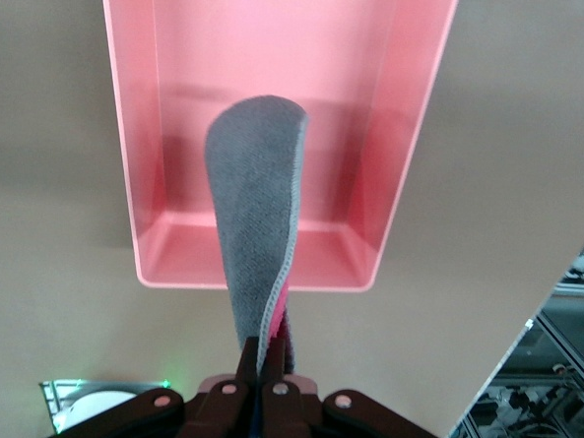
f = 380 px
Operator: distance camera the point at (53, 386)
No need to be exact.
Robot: The depth of the point at (53, 386) is 59cm.
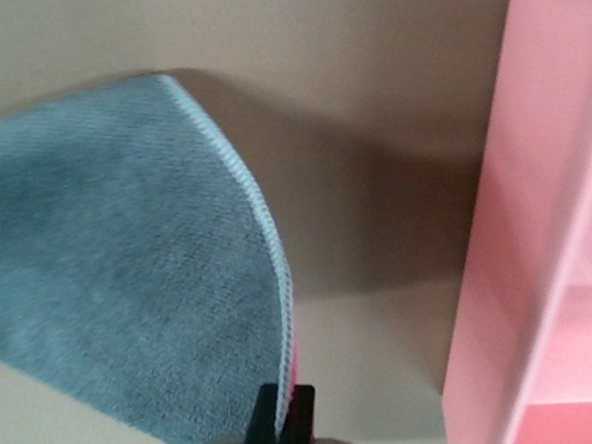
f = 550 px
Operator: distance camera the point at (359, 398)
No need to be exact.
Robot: The depth of the point at (359, 398) is 34cm.
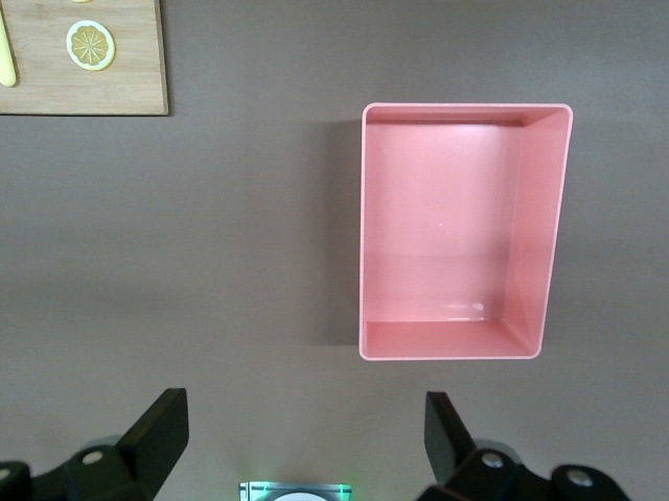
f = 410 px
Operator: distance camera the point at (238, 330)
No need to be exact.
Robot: The depth of the point at (238, 330) is 62cm.
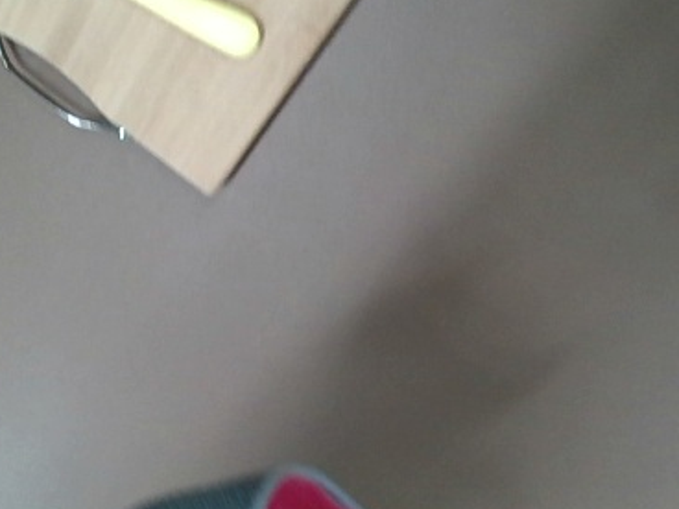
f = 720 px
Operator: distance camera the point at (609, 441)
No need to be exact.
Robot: The depth of the point at (609, 441) is 45cm.
